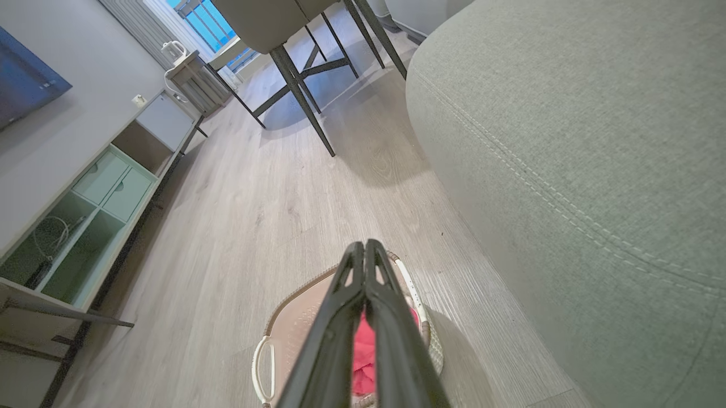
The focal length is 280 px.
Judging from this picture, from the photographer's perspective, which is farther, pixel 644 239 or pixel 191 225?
pixel 191 225

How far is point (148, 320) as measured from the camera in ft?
3.624

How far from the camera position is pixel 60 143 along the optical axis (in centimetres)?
176.7

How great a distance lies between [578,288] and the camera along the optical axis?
7.89 inches

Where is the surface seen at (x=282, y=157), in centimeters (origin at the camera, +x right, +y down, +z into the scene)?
(-39.2, -22.0, 138.5)

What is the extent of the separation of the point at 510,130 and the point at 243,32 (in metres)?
0.904

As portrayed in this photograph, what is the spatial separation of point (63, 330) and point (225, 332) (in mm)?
1267

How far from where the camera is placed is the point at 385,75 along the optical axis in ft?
4.374

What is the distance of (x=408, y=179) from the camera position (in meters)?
0.794

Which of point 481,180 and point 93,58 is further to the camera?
point 93,58

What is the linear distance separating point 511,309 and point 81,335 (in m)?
2.011

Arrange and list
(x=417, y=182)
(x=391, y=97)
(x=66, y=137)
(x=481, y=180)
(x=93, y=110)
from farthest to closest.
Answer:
(x=93, y=110) > (x=66, y=137) > (x=391, y=97) > (x=417, y=182) > (x=481, y=180)

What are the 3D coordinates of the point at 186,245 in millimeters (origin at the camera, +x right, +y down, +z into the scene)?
(-853, 210, 1350)

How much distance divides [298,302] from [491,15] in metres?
0.561

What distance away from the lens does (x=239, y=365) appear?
69.9 centimetres

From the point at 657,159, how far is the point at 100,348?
180.9 centimetres

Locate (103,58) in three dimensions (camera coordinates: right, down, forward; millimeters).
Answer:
(-2374, -1321, 2465)

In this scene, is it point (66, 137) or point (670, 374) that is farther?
point (66, 137)

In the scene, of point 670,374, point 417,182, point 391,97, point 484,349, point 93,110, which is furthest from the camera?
point 93,110

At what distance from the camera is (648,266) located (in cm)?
15.6

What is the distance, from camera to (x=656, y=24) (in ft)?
0.669

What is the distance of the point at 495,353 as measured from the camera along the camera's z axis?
434 mm

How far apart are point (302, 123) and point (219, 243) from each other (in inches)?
30.00
